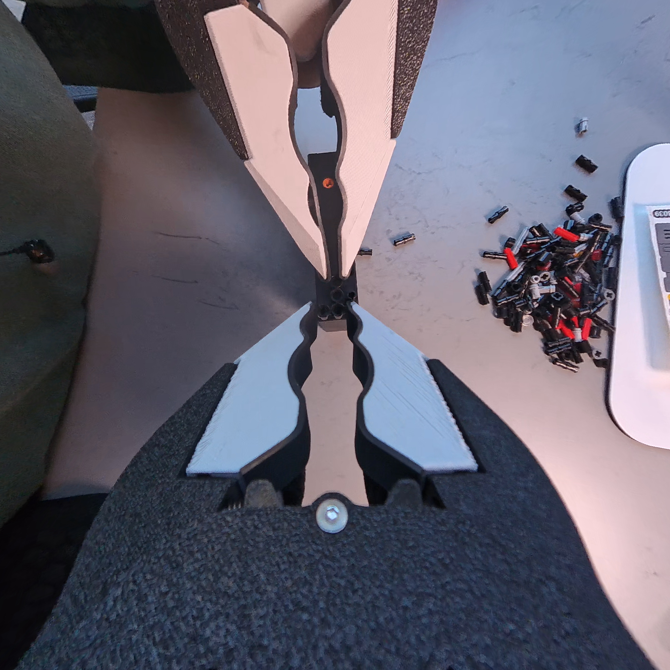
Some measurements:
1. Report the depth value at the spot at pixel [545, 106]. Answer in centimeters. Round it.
around 23 cm
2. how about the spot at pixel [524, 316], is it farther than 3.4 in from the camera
yes
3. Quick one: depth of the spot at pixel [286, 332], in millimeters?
around 111 mm
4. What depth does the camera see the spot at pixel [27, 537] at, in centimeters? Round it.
around 19 cm
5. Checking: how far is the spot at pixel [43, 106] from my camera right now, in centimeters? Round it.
around 18 cm
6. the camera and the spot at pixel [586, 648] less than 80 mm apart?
yes
